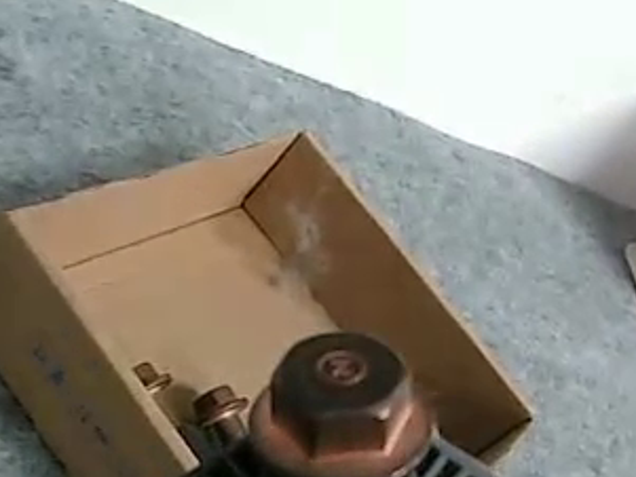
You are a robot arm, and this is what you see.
| depth to the point at <550, 93> | 0.586 meters |
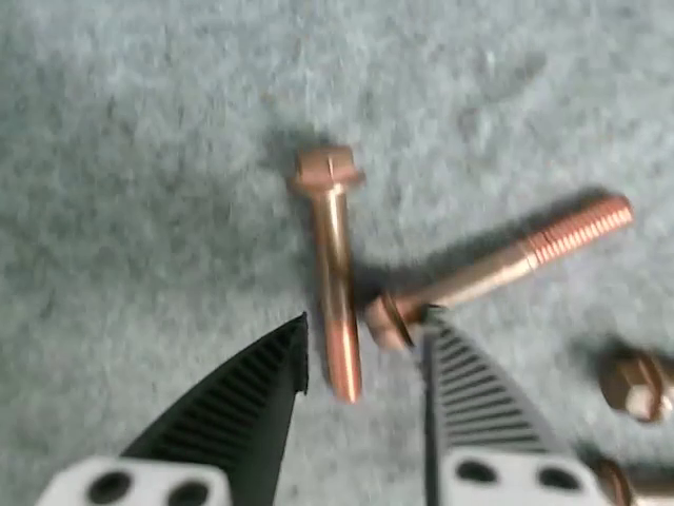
| depth to the point at <381, 27> | 0.121 meters |
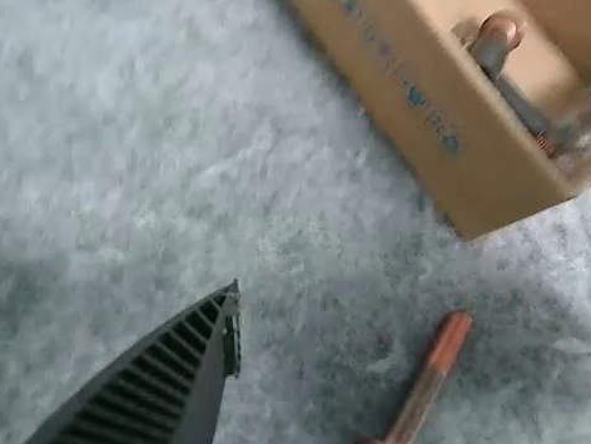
| depth to the point at <302, 256> | 0.205 meters |
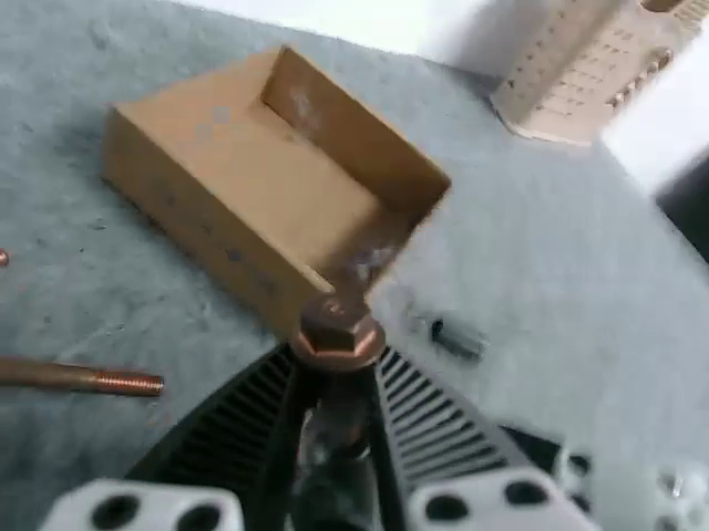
| depth to the point at <324, 401> | 0.115 meters |
